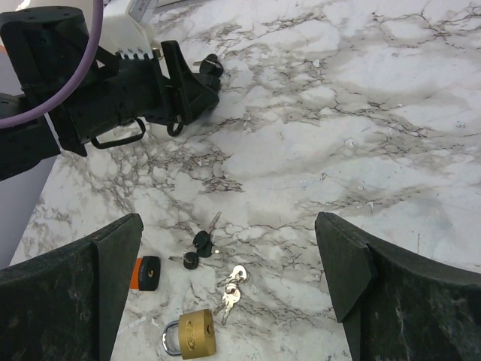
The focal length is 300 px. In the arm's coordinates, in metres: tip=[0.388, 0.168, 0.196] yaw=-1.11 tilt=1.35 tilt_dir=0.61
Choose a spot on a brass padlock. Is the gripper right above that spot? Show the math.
Brass padlock: pixel (195, 333)
Going straight down, the gripper lands at: (332, 263)
Gap right in the image ≈ -0.156 m
Gap up in the image ≈ -0.063 m
Image right, in the arm's axes = (cos(yaw), sin(yaw)) = (cos(-1.11), sin(-1.11)) = (0.445, -0.896)
Image up, in the arm's axes = (-sin(yaw), cos(yaw)) = (0.896, 0.445)
Move = gap right × image right + gap up × image up = -0.156 × (0.445, -0.896) + (-0.063) × (0.896, 0.445) = (-0.126, 0.112) m
Target = tip + move = (0.388, 0.168) + (-0.126, 0.112) = (0.262, 0.280) m
Distance to move = √((-0.126)² + 0.112²) = 0.169 m
Lined up (within 0.02 m)? 0.169 ≥ 0.02, so no
